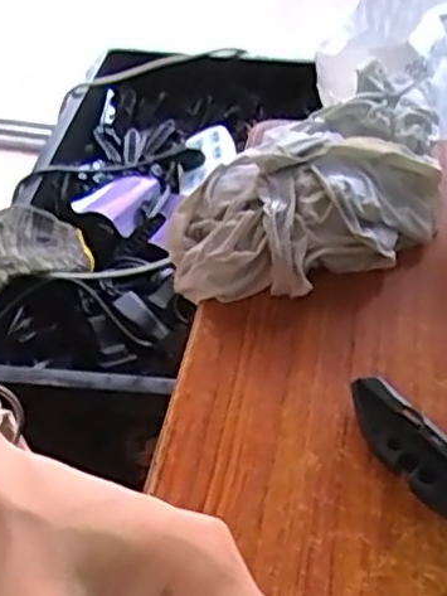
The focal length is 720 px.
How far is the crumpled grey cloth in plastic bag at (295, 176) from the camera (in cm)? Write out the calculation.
Edges: (177, 291), (438, 126)
Actual size ≈ 15.7 cm
Size in the image = √((438 - 177)² + (291 - 126)²) = 309 px
Distance = focal length × actual size / size in the image = 720 × 15.7 / 309 = 36.6 cm
